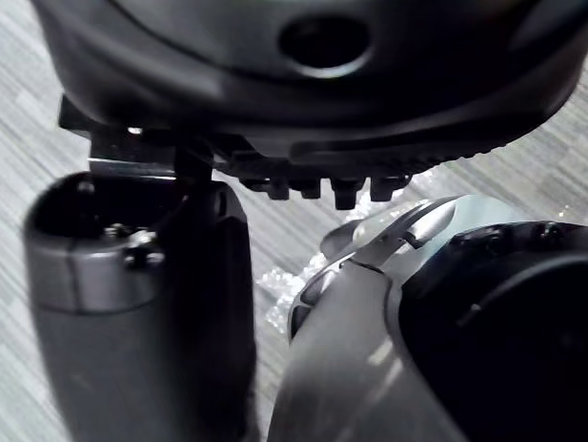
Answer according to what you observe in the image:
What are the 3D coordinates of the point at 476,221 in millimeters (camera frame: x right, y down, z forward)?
(90, 0, 141)

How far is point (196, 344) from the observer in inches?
2.36

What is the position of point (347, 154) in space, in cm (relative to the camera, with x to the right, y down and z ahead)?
(1.3, -1.6, 6.9)

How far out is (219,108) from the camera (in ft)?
0.18

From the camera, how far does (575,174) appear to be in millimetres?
494

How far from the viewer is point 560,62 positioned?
0.05 meters

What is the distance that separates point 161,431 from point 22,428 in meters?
1.19

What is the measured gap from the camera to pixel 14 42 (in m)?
0.68

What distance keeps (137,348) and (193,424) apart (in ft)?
0.08

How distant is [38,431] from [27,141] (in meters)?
0.80

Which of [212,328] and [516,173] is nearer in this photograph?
[212,328]

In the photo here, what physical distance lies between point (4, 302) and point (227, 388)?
1.03 metres

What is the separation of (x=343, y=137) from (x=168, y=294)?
0.153 feet

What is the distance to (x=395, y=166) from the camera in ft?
0.25

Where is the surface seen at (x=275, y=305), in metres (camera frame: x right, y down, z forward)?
(-0.039, 0.182, 0.620)

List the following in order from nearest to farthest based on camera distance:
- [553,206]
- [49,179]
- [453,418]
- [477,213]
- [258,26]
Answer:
[258,26] < [453,418] < [477,213] < [553,206] < [49,179]

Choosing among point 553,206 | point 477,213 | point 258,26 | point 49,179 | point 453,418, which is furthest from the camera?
point 49,179

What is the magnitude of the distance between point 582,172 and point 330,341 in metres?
0.67

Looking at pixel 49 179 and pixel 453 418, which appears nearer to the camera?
pixel 453 418

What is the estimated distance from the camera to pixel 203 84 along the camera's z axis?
0.05 m

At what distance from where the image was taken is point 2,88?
27.39 inches

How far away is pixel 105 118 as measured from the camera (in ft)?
0.19
